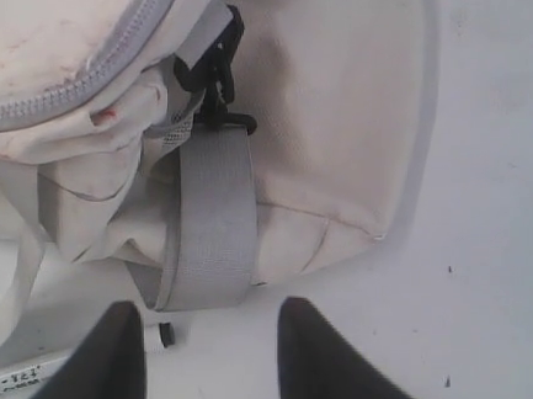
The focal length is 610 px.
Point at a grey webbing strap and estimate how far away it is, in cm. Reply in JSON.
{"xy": [212, 225], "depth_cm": 30.2}
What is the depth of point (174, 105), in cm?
31.0
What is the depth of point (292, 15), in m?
0.352
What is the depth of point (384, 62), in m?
0.358
